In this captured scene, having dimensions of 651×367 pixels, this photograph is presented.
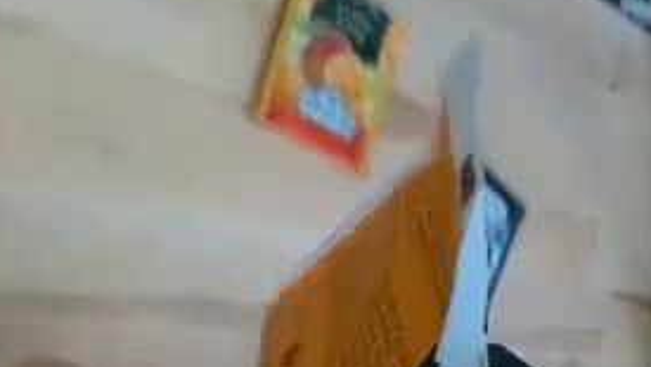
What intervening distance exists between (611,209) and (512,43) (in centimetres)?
14.9

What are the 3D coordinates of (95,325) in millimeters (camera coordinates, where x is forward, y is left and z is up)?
(274, 79, -50)

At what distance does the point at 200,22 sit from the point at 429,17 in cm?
13.2

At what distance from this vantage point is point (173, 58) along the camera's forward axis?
297mm

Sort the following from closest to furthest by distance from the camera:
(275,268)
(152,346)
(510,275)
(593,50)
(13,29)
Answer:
(13,29)
(152,346)
(275,268)
(510,275)
(593,50)

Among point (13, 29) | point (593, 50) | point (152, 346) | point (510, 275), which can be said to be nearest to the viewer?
point (13, 29)

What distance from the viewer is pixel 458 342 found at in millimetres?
96

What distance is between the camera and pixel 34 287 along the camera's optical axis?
0.261m

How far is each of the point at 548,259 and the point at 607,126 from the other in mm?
111

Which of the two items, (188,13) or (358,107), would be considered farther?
(358,107)

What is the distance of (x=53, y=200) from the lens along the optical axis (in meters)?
0.266

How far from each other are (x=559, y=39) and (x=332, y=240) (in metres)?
0.217

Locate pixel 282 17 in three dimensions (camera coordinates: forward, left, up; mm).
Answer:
(329, 16, 68)

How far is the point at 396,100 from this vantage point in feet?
1.219

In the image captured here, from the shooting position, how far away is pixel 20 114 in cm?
26.1

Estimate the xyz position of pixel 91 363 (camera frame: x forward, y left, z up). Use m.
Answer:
(0.272, 0.080, -0.063)

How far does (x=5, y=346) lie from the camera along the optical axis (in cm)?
25.5

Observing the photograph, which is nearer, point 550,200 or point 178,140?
point 178,140

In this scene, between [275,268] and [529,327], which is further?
[529,327]

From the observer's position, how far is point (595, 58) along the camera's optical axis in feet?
1.615

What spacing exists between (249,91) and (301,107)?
25 mm

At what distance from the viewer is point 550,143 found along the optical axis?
0.456m

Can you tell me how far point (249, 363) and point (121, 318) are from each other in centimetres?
5.9
